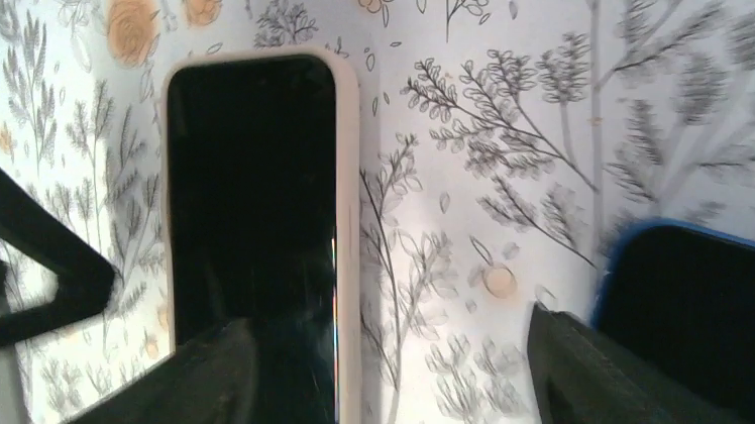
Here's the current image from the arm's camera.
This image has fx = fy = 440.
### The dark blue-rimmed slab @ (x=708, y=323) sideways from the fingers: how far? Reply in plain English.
It comes to 7.4 cm right.

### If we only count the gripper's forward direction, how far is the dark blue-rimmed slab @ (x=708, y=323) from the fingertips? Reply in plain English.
0.9 cm along the approach axis.

